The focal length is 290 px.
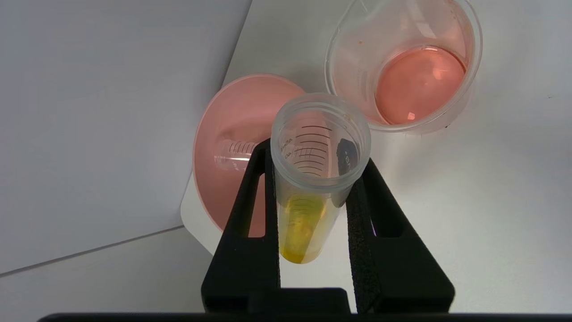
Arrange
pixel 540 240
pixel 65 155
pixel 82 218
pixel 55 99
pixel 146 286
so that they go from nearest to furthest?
pixel 540 240
pixel 55 99
pixel 65 155
pixel 82 218
pixel 146 286

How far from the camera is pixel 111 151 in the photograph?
0.292 meters

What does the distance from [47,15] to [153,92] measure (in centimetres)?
10.5

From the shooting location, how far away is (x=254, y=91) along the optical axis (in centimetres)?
26.2

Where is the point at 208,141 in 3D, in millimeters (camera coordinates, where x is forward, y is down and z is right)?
(292, -17, -76)

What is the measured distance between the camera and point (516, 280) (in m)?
0.215

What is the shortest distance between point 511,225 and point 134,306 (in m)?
0.486

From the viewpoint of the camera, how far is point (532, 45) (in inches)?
8.06

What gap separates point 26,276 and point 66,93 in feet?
0.619

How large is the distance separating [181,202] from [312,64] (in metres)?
0.261

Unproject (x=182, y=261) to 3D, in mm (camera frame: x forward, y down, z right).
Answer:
(480, 171, -168)

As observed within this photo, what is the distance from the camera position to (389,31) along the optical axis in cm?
19.5

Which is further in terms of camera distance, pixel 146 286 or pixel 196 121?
pixel 146 286

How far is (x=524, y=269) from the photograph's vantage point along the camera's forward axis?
212mm

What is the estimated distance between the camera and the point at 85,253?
322mm

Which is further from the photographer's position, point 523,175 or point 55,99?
point 55,99

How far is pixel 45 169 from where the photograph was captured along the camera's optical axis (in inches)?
9.87
